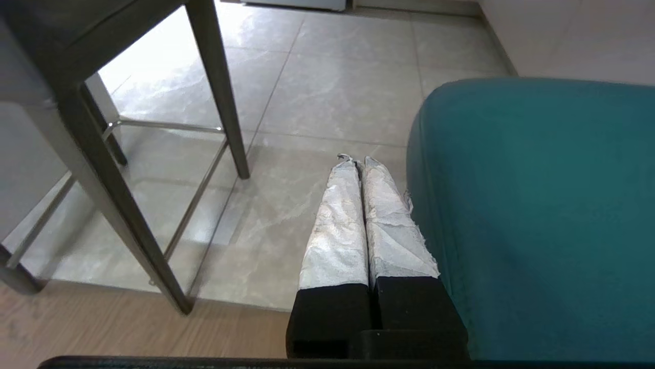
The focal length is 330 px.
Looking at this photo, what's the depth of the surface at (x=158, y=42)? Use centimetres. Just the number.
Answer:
153.2
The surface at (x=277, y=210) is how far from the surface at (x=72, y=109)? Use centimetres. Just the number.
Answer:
57.3
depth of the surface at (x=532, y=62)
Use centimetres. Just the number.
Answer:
116.2
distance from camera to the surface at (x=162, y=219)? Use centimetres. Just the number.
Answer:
85.7
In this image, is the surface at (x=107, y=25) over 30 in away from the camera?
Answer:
no
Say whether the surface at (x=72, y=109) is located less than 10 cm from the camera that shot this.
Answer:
no
